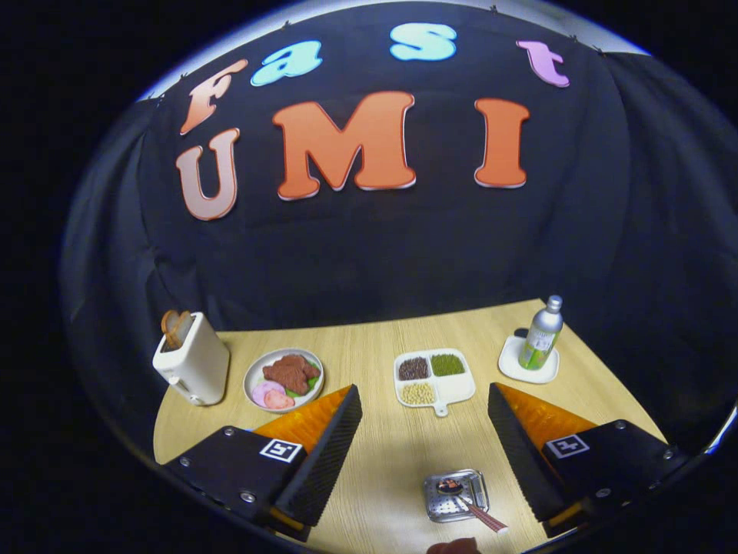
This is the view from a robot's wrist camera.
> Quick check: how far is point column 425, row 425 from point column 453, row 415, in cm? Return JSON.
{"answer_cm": 5.6}
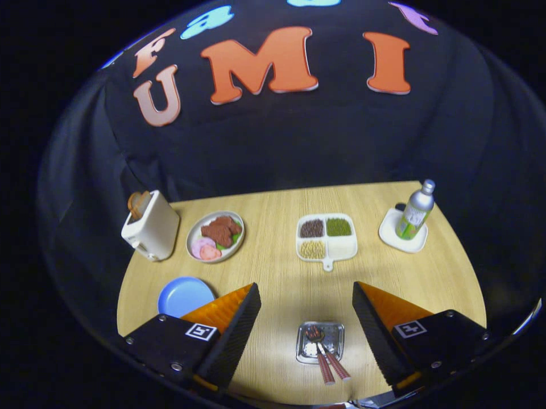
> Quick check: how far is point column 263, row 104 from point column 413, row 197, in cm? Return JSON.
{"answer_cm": 52.3}
